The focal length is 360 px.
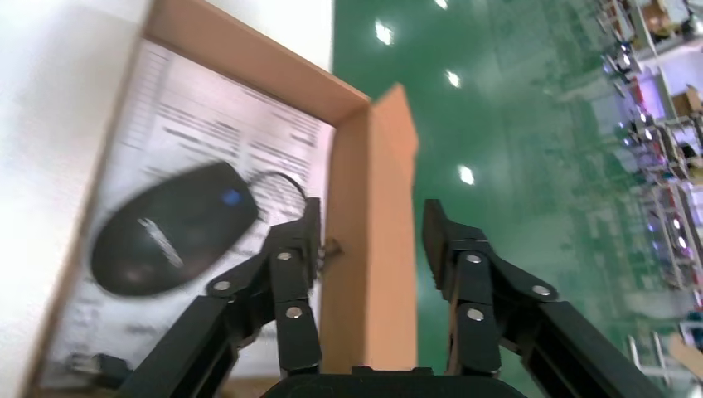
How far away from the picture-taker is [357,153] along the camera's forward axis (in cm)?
30.7

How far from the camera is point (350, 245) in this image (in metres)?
0.28

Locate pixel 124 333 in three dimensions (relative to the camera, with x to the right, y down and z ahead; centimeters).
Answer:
(-13.0, 7.4, 20.3)

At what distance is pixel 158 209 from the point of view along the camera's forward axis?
0.20 meters

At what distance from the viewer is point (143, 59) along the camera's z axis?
0.24m

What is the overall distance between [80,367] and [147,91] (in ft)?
0.56

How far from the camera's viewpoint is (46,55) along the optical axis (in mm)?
213

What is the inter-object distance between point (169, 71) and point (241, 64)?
0.166ft

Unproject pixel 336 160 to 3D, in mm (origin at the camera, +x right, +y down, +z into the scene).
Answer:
(-15, -38, 324)

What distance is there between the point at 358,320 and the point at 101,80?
9.14 inches

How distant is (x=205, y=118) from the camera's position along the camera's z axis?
26.5 centimetres

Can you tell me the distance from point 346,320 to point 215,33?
0.22 m

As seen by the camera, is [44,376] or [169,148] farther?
[169,148]

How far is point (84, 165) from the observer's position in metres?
0.21

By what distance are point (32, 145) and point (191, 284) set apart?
116 millimetres

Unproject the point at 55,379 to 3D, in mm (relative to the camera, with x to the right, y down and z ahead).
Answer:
(-151, 90, 182)

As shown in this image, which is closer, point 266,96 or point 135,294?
point 135,294

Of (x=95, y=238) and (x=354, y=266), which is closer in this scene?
(x=95, y=238)

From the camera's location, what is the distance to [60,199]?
20.2 centimetres

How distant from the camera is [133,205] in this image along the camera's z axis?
20.0cm

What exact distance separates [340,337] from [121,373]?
135 mm
